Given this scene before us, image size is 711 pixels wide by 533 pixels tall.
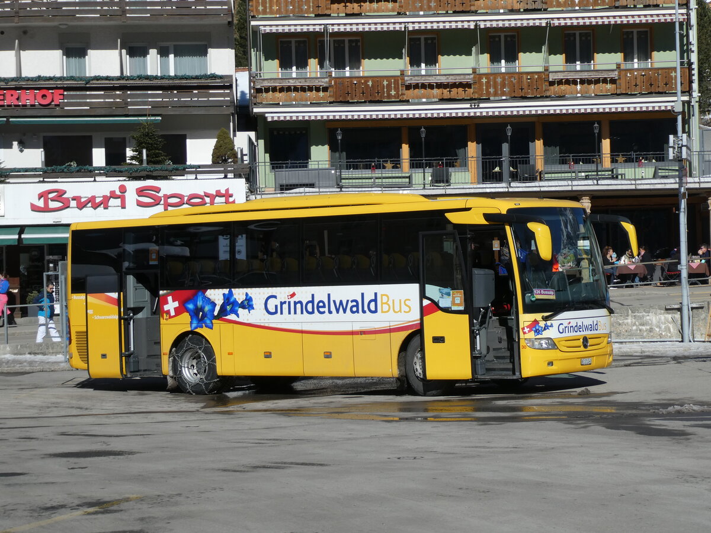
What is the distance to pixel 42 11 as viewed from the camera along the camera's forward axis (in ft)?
120

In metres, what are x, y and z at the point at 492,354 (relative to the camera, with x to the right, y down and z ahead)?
(2.12, 1.36, 15.89)

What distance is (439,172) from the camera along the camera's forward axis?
3884 centimetres

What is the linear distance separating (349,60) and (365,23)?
83.2 inches

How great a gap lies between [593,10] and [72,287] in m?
26.0

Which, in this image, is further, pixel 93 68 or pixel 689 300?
pixel 93 68

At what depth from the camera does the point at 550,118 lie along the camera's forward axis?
1582 inches

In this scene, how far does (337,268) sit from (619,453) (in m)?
8.12

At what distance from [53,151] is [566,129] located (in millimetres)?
19631

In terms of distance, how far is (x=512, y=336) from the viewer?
1576cm

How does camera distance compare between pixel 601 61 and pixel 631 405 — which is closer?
pixel 631 405

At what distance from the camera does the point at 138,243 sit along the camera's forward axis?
63.3ft

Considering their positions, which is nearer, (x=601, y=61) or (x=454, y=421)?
(x=454, y=421)

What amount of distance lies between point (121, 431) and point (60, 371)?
459 inches

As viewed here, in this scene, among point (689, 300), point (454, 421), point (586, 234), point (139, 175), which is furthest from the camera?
point (139, 175)

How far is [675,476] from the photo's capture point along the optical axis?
8.47 metres

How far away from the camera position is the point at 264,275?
703 inches

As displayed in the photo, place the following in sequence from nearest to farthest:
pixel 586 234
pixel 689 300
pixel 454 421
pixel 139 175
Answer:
pixel 454 421 < pixel 586 234 < pixel 689 300 < pixel 139 175

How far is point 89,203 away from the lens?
3553 cm

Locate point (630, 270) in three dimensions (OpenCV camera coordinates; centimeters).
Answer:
(844, 12, 3155)

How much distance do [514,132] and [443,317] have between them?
25.6 meters

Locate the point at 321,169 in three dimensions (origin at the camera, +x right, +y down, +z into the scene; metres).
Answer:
(-1.25, -3.58, 37.69)

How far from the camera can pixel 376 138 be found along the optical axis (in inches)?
1594
